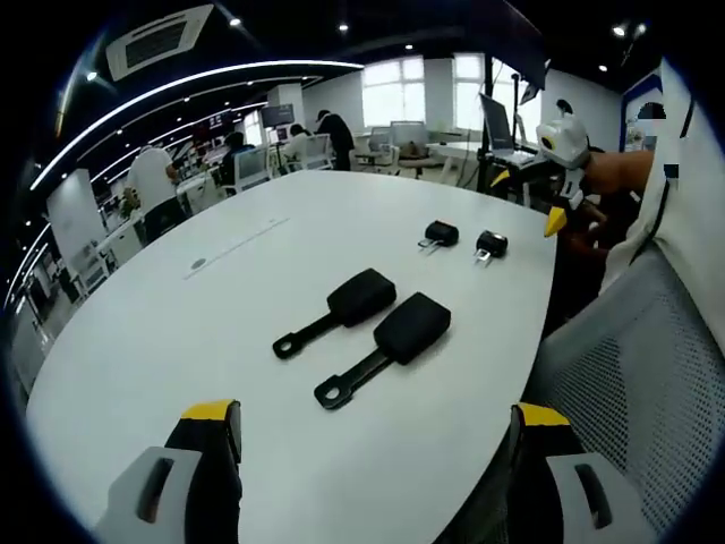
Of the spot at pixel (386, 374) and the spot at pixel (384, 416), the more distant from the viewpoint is the spot at pixel (386, 374).
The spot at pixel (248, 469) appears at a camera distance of 14.5 cm.
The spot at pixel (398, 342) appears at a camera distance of 22.6 cm.
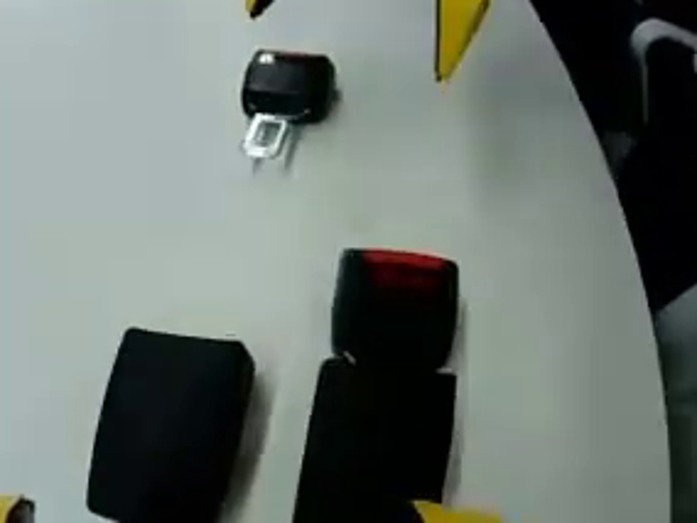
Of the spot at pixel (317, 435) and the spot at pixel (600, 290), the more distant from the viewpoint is the spot at pixel (600, 290).
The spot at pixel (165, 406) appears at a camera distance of 16.9 cm.
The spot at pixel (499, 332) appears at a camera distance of 22.4 cm.
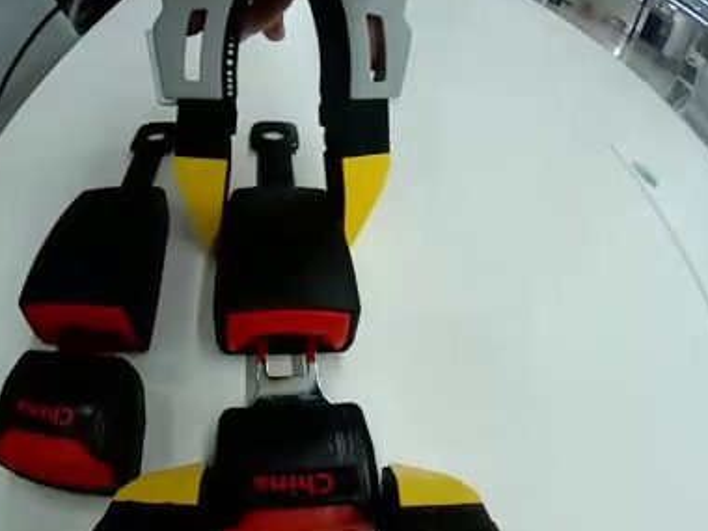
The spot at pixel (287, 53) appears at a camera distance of 33.2 cm.
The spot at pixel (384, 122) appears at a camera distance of 14.9 cm.
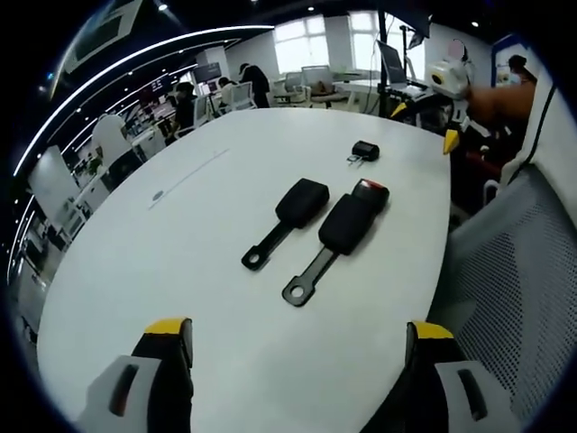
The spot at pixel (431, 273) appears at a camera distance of 18.9 cm.
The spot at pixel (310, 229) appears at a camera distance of 26.0 cm.
